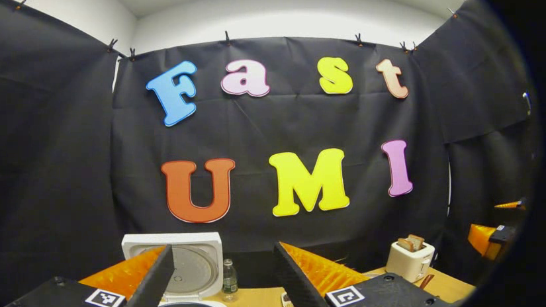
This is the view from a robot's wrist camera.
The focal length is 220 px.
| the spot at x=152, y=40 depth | 113.5 centimetres |
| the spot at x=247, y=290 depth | 64.6 centimetres |
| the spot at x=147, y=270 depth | 9.0 centimetres |
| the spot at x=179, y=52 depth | 89.5 centimetres |
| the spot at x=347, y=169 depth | 85.3 centimetres |
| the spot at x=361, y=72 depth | 92.8 centimetres |
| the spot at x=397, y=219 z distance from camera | 80.7 centimetres |
